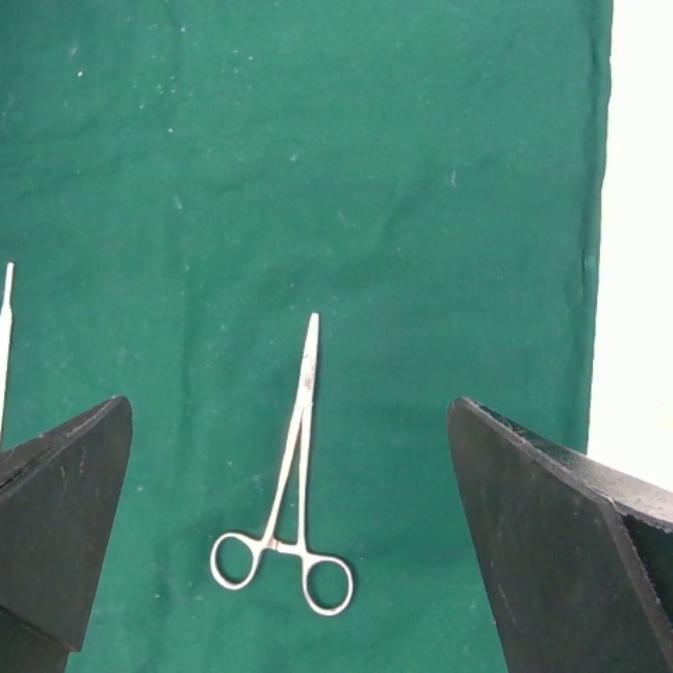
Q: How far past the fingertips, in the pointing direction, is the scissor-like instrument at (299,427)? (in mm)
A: 55
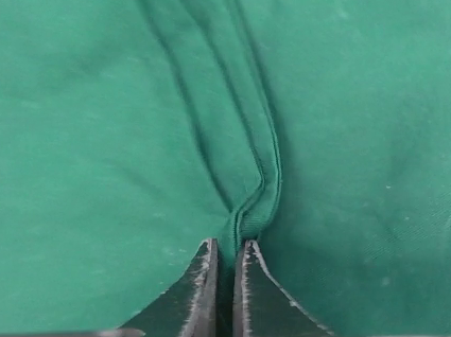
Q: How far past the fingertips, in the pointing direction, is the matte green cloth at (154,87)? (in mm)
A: 60
